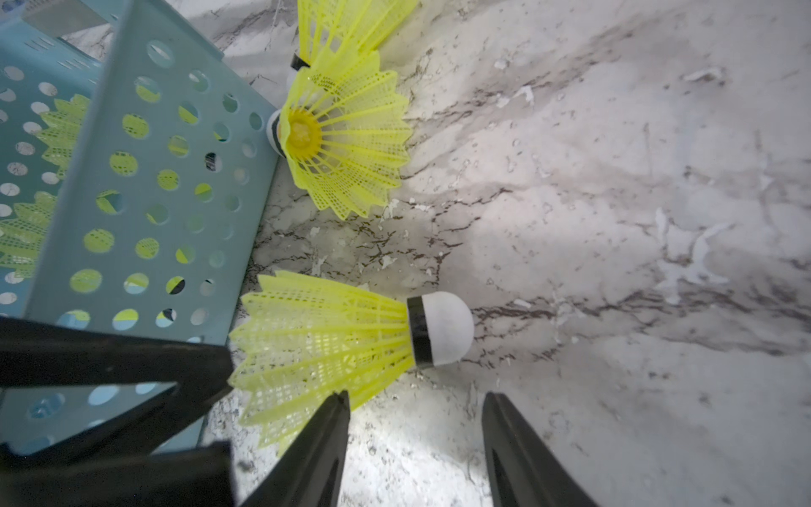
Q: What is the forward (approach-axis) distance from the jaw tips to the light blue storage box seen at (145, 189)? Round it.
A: 5 centimetres
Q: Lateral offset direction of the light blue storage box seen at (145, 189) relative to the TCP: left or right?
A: left
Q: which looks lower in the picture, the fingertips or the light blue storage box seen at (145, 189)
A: the fingertips
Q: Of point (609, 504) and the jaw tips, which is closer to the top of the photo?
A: the jaw tips
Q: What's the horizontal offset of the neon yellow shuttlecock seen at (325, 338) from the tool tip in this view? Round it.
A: 3 centimetres to the left
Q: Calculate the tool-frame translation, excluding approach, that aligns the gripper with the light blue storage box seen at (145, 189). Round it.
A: 11 centimetres to the left, then 6 centimetres up
